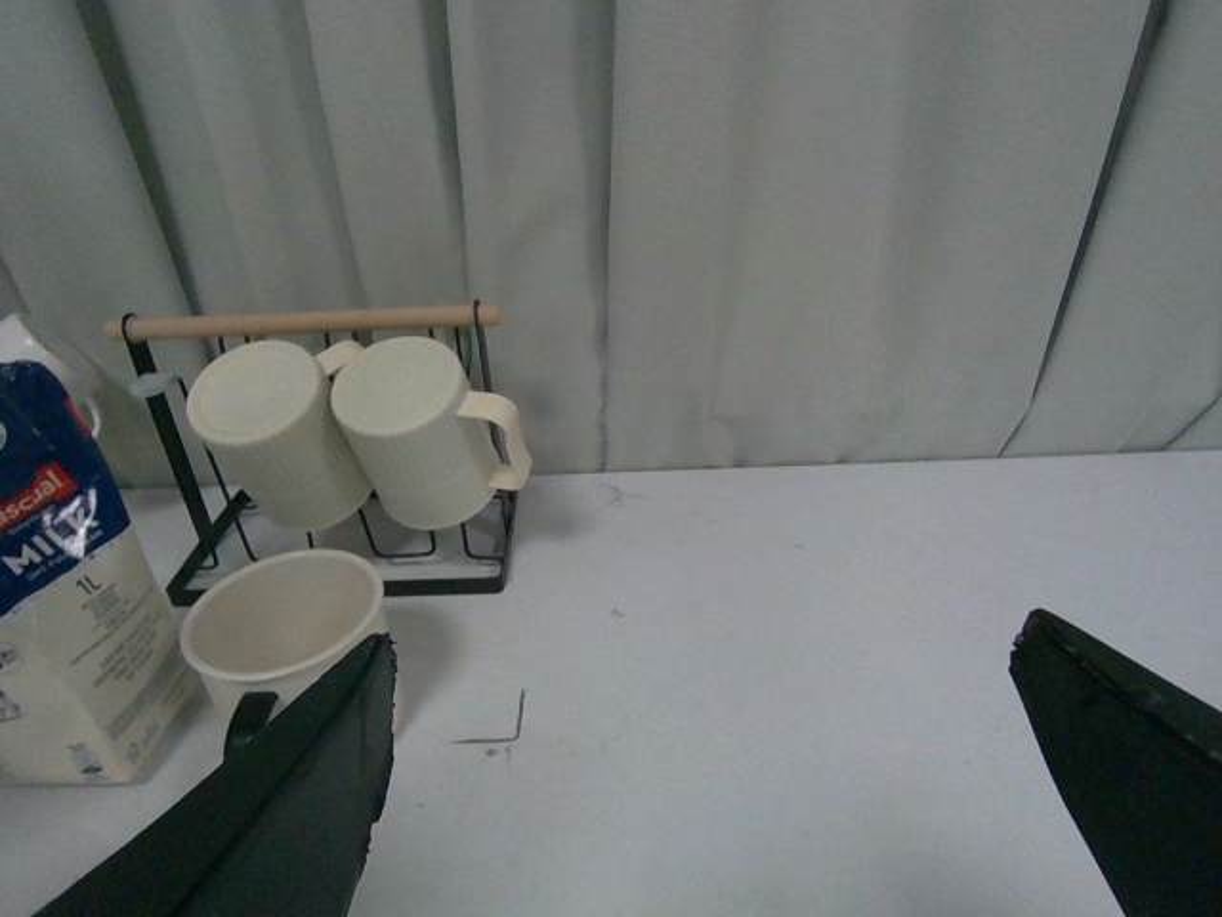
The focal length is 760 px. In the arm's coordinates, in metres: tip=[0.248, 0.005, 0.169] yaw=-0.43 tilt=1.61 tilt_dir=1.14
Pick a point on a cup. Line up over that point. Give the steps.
Cup: at (277, 623)
Where the gripper would land: below the image
Error right in the image: about -0.201 m
Error up in the image: about 0.250 m
Image right, in the arm's axes = (cos(yaw), sin(yaw)) = (cos(-0.43), sin(-0.43)) = (0.909, -0.417)
Image up, in the arm's axes = (-sin(yaw), cos(yaw)) = (0.417, 0.909)
Move = error right * image right + error up * image up = -0.201 * (0.909, -0.417) + 0.250 * (0.417, 0.909) = (-0.078, 0.311) m
Target = tip + move = (0.248, 0.005) + (-0.078, 0.311) = (0.170, 0.316) m
Distance to move = sqrt((-0.078)^2 + 0.311^2) = 0.321 m
Lined up before the move (within 0.02 m)? 0.321 >= 0.02, so no
